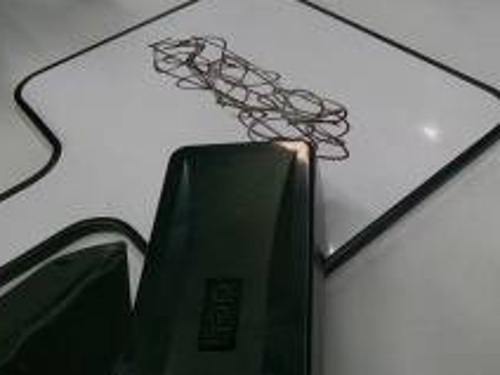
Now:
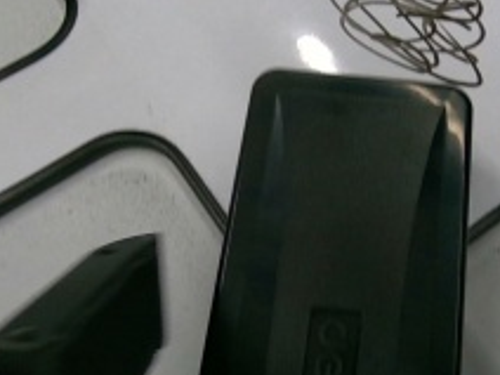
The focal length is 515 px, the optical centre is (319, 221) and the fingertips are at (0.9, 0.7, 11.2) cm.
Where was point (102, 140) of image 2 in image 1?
[74, 226]
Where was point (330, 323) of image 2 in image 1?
[220, 287]
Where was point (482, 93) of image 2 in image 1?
[349, 162]
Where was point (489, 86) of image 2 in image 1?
[353, 157]
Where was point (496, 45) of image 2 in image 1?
[358, 132]
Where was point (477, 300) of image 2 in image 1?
[356, 297]
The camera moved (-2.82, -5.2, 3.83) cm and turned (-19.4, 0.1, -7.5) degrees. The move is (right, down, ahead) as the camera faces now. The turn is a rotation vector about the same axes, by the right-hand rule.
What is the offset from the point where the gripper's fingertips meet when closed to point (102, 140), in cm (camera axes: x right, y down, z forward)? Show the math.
Match in image 1: (74, 226)
Lens distortion: small
Corrected for the turn = (74, 226) rotated by (19.4, -0.1, 7.5) degrees = (70, 10)
Shift in y = 10 - 140 = -130 px
Pixels from centre = 10 - 221 = -211 px
Depth = (focal length * move down - pixels from centre * move ahead) / shift = (515 * (-5.2) - (-211) * 3.83) / (-130) = (-2678 - (-808.13)) / (-130) = -1869.87 / (-130) = 14.4 cm
Right of the camera = (x - centre x) * depth / focal length = (102 - 319) * 14.4 / 515 = -6.1 cm
Down from the camera = (y - centre y) * depth / focal length = (140 - 221) * 14.4 / 515 = -2.3 cm
From the fingertips = (right, down, depth) - fingertips = (-6.1, -2.3, 14.4) - (0.9, 0.7, 11.2) = (-7.0, -3.0, 3.2) cm
Would the fingertips close on that exact spot? no
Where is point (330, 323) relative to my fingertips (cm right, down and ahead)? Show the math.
Match in image 1: (220, 287)
Lens distortion: small
Corrected for the turn = (220, 287) rotated by (19.4, -0.1, 7.5) degrees = (221, 97)
Shift in y = 97 - 323 = -226 px
Pixels from centre = 97 - 221 = -124 px
Depth = (focal length * move down - pixels from centre * move ahead) / shift = (515 * (-5.2) - (-124) * 3.83) / (-226) = (-2678 - (-474.92)) / (-226) = -2203.08 / (-226) = 9.7 cm
Right of the camera = (x - centre x) * depth / focal length = (330 - 319) * 9.7 / 515 = 0.2 cm
Down from the camera = (y - centre y) * depth / focal length = (323 - 221) * 9.7 / 515 = 1.9 cm
From the fingertips = (right, down, depth) - fingertips = (0.2, 1.9, 9.7) - (0.9, 0.7, 11.2) = (-0.7, 1.2, -1.5) cm
Would the fingertips close on that exact spot? yes
